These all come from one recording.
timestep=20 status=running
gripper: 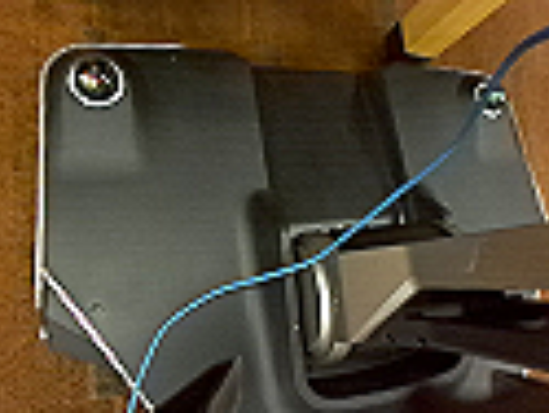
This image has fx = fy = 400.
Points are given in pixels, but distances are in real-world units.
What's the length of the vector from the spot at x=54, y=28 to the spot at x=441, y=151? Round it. 26 inches
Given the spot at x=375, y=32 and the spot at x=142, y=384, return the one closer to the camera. The spot at x=142, y=384
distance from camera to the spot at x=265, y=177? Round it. 17 inches
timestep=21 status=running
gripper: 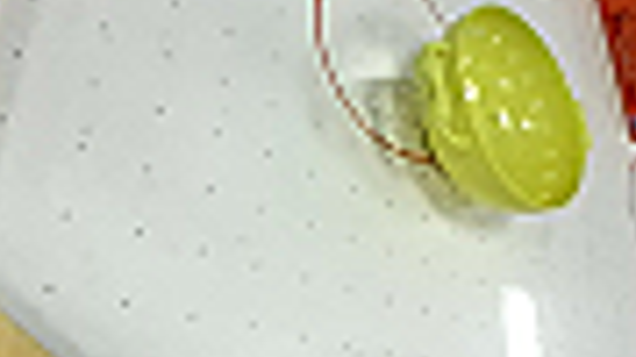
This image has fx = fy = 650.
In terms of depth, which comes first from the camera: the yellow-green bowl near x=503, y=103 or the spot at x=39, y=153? The spot at x=39, y=153
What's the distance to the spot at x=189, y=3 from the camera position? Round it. 12 inches
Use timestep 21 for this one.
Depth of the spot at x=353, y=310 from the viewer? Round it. 12 inches
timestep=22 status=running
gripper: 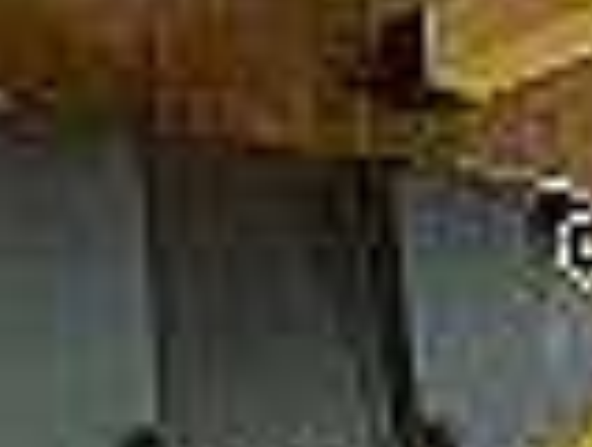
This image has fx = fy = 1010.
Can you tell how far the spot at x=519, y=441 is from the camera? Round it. 27 inches
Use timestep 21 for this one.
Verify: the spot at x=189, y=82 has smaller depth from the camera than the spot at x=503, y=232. Yes
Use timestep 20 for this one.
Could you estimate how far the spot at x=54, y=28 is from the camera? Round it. 27 inches
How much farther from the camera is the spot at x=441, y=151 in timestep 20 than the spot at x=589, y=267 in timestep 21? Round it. 3 inches
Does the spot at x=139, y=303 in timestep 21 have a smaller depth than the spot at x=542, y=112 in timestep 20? Yes
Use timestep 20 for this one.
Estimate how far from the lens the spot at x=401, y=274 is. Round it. 11 inches
